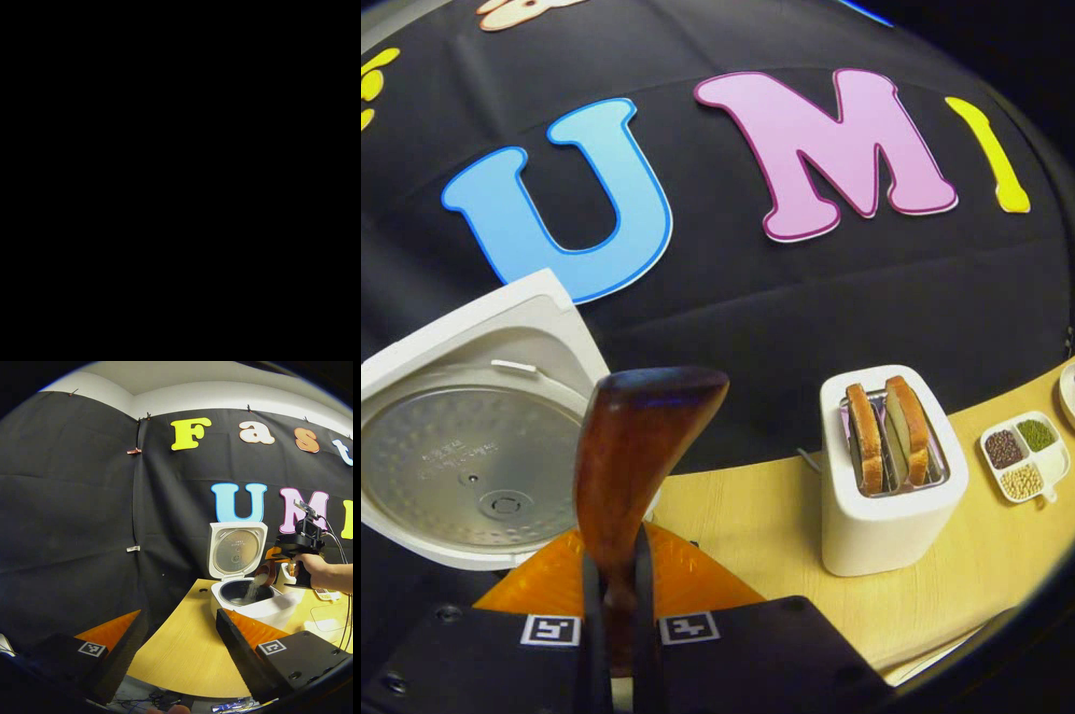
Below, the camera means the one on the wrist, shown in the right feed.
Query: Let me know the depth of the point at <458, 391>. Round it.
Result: 0.14 meters
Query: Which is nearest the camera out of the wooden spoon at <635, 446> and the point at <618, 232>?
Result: the wooden spoon at <635, 446>
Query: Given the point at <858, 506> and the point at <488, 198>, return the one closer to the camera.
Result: the point at <858, 506>
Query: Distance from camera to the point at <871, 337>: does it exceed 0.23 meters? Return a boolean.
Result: true
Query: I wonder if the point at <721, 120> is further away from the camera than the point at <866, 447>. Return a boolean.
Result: true
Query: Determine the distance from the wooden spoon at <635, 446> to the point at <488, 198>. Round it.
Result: 0.51 meters
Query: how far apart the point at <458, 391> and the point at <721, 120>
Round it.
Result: 0.49 meters
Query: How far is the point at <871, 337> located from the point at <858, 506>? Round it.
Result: 0.36 meters
